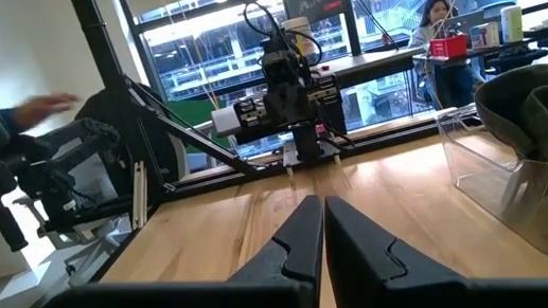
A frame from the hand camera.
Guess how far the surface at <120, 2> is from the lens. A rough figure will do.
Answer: About 368 centimetres.
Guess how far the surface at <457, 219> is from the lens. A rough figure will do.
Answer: About 43 centimetres.
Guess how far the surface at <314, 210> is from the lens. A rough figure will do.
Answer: About 9 centimetres.
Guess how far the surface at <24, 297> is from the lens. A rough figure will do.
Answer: About 255 centimetres.
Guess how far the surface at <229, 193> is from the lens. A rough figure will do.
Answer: About 77 centimetres.
